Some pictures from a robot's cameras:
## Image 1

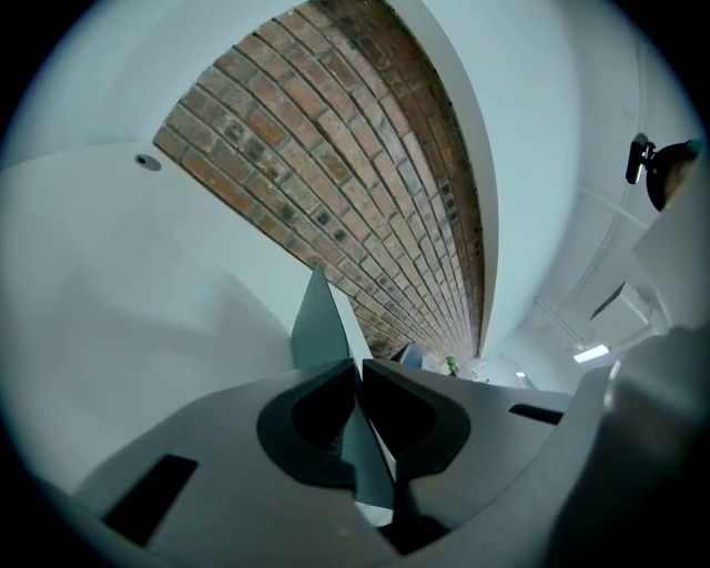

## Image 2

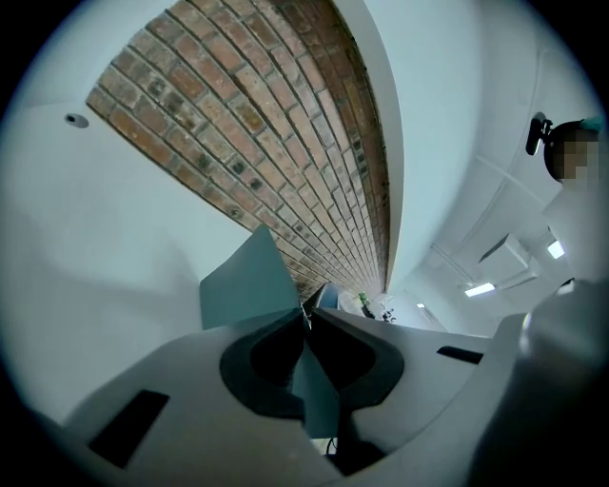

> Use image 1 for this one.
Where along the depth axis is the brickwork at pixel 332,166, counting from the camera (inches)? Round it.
16
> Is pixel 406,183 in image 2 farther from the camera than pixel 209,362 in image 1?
Yes
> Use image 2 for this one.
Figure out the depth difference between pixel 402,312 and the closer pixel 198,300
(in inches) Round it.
158
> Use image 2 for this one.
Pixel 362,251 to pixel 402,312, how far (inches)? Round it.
190
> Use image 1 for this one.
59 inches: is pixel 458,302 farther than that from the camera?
No
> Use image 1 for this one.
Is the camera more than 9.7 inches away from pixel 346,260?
Yes
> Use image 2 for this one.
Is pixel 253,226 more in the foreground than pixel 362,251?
Yes
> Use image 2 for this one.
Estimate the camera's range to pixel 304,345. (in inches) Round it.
4
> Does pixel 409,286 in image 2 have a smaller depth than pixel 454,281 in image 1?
No
